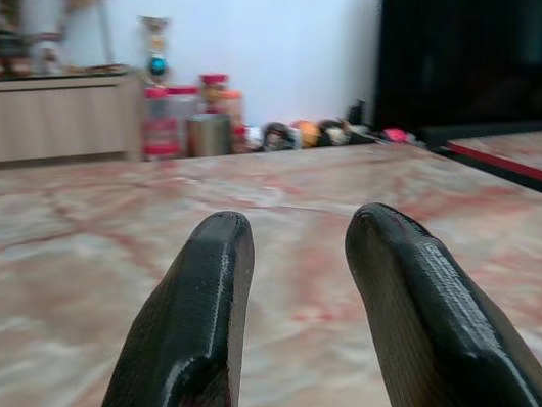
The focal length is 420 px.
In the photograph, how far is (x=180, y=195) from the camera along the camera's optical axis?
2.101 feet

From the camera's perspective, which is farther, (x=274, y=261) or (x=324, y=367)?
(x=274, y=261)

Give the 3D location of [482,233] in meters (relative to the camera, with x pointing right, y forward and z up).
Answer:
(0.248, 0.485, -0.036)

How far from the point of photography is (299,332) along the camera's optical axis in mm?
324

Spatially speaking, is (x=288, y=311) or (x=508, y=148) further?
(x=508, y=148)

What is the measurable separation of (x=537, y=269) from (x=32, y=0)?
3.988 feet

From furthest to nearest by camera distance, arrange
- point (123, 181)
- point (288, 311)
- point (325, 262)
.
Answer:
point (123, 181), point (325, 262), point (288, 311)

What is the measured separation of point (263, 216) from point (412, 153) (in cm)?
47.2

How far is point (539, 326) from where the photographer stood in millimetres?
325

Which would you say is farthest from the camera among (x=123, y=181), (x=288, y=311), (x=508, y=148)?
(x=508, y=148)

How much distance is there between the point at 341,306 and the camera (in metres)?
0.354

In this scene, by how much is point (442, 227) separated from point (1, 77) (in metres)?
0.897

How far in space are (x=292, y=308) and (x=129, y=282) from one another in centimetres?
16.2

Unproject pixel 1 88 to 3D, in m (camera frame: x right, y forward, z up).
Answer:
(-0.544, 0.824, 0.232)

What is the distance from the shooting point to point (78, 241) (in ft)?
1.593

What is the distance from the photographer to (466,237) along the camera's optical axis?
1.564 feet

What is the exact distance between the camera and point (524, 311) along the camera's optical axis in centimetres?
34.4

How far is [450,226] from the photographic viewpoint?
1.654 feet

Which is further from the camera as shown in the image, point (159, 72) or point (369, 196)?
point (159, 72)

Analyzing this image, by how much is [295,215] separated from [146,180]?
32.6 cm

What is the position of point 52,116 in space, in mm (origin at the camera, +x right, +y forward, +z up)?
(-459, 860, 183)

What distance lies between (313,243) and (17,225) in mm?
384

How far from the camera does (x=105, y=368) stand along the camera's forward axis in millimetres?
292
